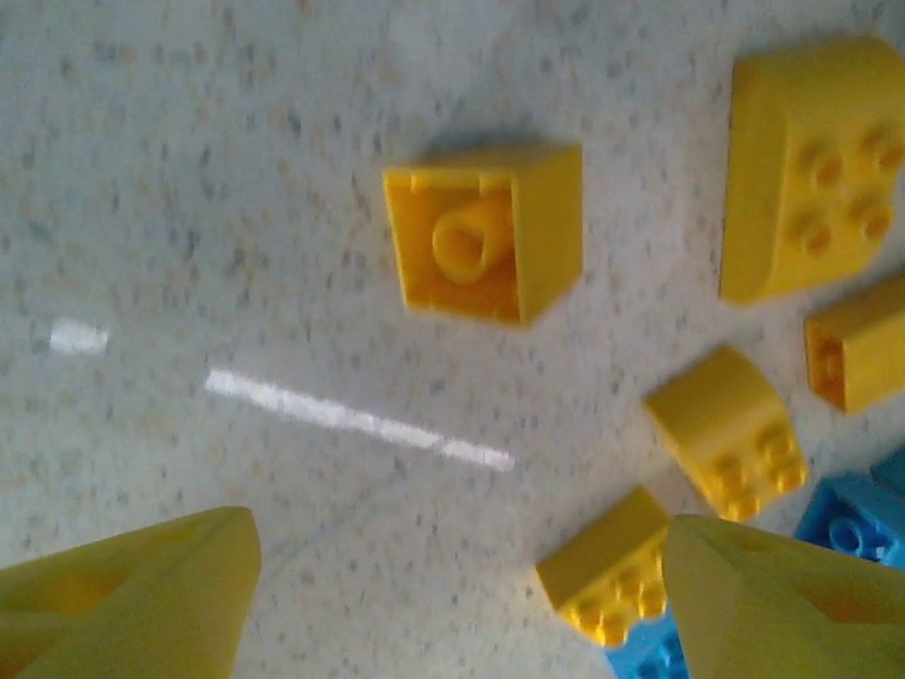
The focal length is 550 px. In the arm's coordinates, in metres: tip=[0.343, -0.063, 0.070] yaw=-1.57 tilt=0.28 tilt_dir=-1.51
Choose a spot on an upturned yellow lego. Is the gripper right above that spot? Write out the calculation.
Upturned yellow lego: pixel (488, 228)
Where the gripper would land: (400, 374)
Gap right in the image ≈ 0.016 m
Gap up in the image ≈ 0.043 m
Image right, in the arm's axes = (cos(yaw), sin(yaw)) = (cos(-1.57), sin(-1.57)) = (0.001, -1.000)
Image up, in the arm's axes = (-sin(yaw), cos(yaw)) = (1.000, 0.001)
Move = gap right × image right + gap up × image up = 0.016 × (0.001, -1.000) + 0.043 × (1.000, 0.001) = (0.043, -0.016) m
New position = tip + move = (0.343, -0.063) + (0.043, -0.016) = (0.386, -0.079) m
Length of the move = √(0.043² + (-0.016)²) = 0.046 m
Lined up (within 0.02 m)? 0.046 ≥ 0.02, so no
